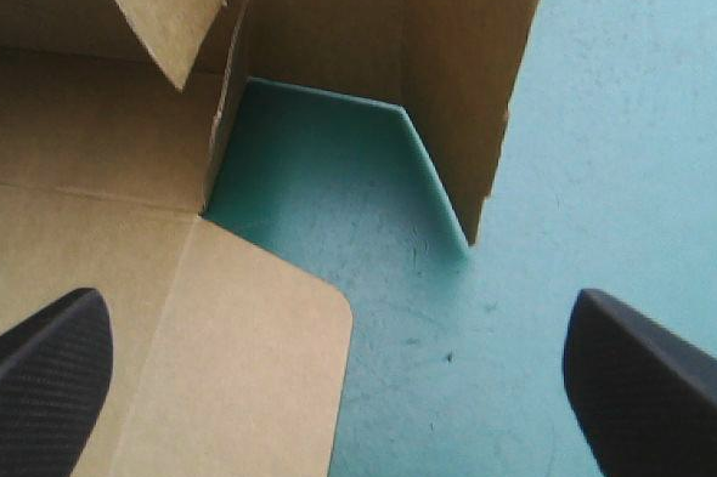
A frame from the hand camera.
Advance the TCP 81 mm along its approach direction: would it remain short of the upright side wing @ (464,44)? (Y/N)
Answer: Y.
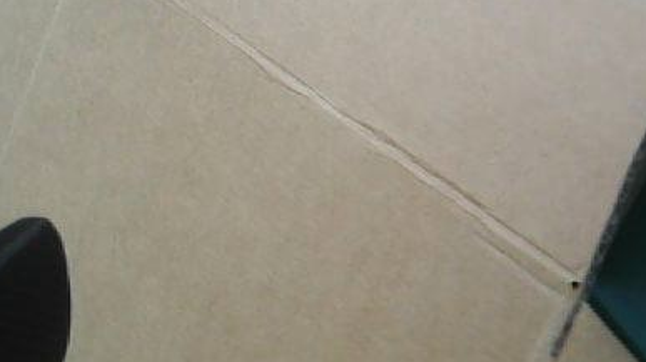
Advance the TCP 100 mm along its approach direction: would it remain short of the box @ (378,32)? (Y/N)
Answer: Y.
